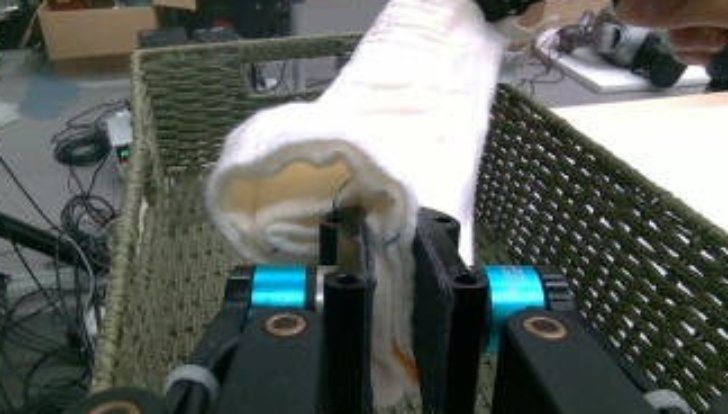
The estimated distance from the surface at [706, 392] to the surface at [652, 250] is 68 mm.
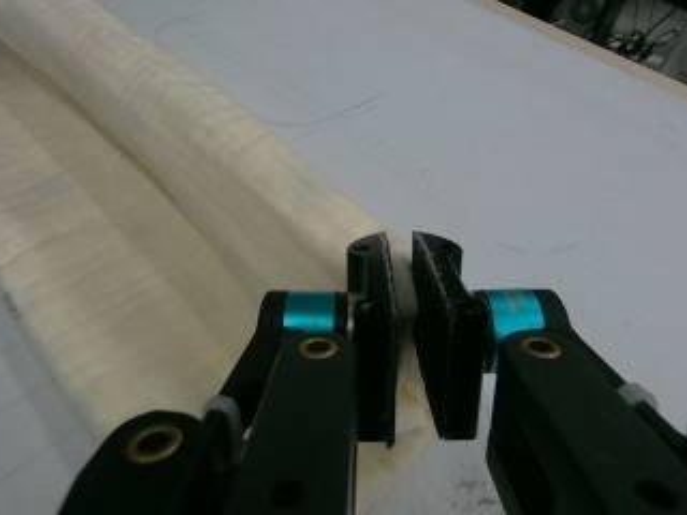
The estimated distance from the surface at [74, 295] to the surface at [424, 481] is 132 mm.
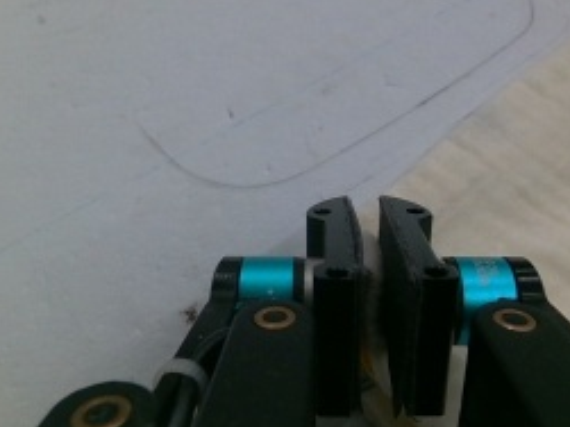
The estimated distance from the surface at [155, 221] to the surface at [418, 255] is 69 mm.
